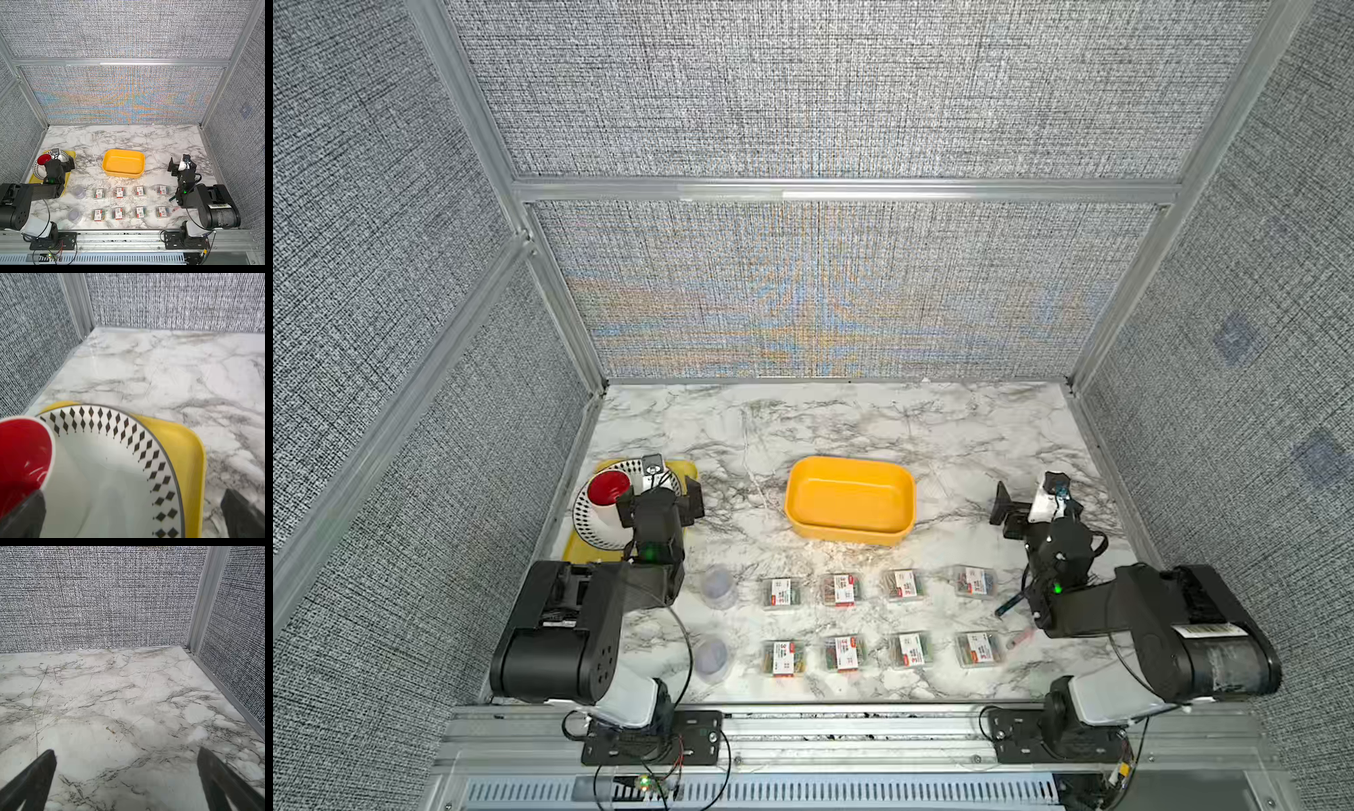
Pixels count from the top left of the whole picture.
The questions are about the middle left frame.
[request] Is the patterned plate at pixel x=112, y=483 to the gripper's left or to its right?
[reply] Left.
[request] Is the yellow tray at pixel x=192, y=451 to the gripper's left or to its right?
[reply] Right.
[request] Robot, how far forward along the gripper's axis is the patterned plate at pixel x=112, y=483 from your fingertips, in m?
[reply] 0.061 m.
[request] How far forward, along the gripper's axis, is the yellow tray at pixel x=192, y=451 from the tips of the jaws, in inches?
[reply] 3.5 in.
